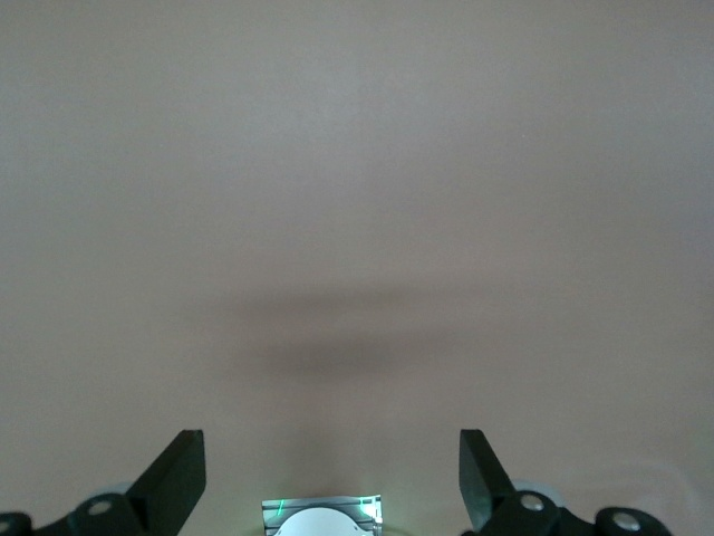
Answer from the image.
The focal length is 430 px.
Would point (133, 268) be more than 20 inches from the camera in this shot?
yep

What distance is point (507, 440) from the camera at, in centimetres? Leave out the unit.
68.6

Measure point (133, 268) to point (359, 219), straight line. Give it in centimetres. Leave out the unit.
32.9

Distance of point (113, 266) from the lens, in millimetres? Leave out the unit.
610

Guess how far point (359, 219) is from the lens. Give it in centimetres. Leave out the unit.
60.8

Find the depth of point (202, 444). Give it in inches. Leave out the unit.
6.1

